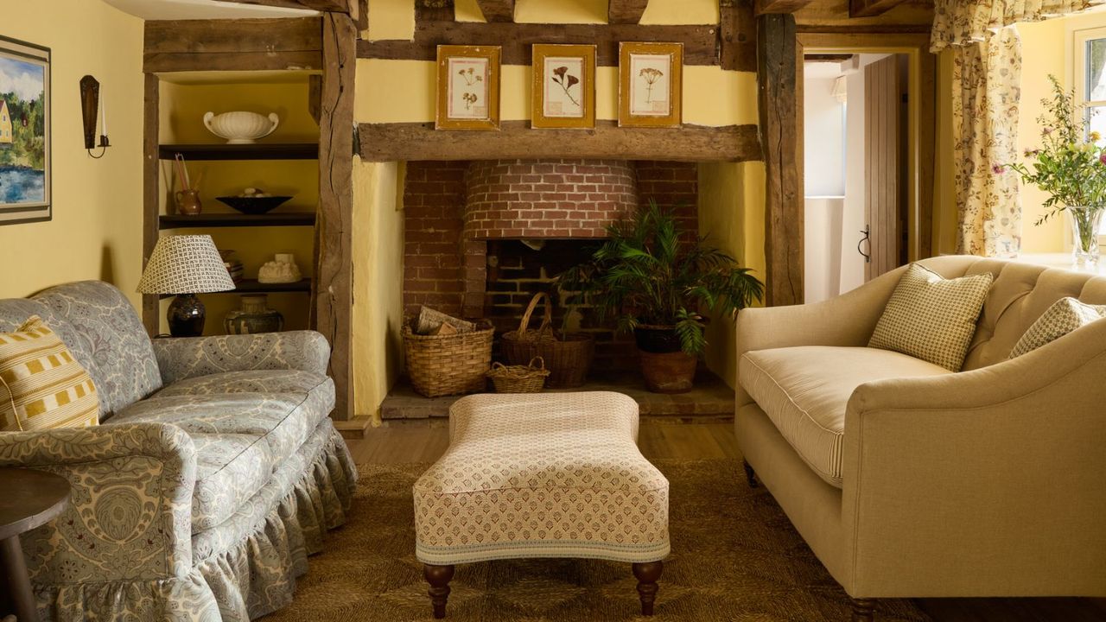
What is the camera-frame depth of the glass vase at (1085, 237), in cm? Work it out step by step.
Edges: (1086, 206), (1086, 269)
Physical size parallel to the image plane ~ 23.3 cm
Apparent size = 269 - 206 = 63 px
Focal length ~ 970 px
Distance from the camera = focal length * physical size / apparent size = 970 * 23.3 / 63 = 358.7 cm
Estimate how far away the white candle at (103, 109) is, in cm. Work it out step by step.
Edges: (101, 87), (104, 136)
Physical size parallel to the image plane ~ 21.3 cm
Apparent size = sqrt((104 - 101)**2 + (136 - 87)**2) = 49 px
Distance from the camera = focal length * physical size / apparent size = 970 * 21.3 / 49 = 421.7 cm
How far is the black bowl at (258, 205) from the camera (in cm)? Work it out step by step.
Edges: (216, 199), (292, 198)
Physical size parallel to the image plane ~ 39.4 cm
Apparent size = sqrt((292 - 216)**2 + (199 - 198)**2) = 76 px
Distance from the camera = focal length * physical size / apparent size = 970 * 39.4 / 76 = 502.9 cm
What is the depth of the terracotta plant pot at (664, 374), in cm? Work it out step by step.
Edges: (639, 362), (697, 362)
Physical size parallel to the image plane ~ 30.8 cm
Apparent size = 697 - 639 = 58 px
Distance from the camera = focal length * physical size / apparent size = 970 * 30.8 / 58 = 515.1 cm
